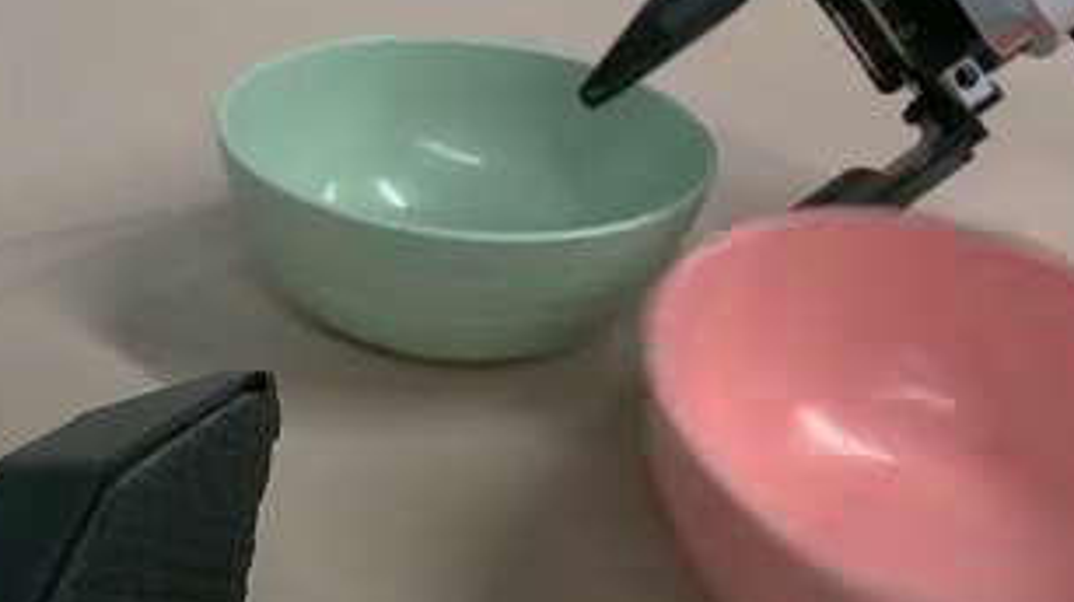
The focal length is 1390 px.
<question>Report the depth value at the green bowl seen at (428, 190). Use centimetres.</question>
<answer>42.6 centimetres</answer>
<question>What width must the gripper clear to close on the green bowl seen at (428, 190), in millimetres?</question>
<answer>117 millimetres</answer>
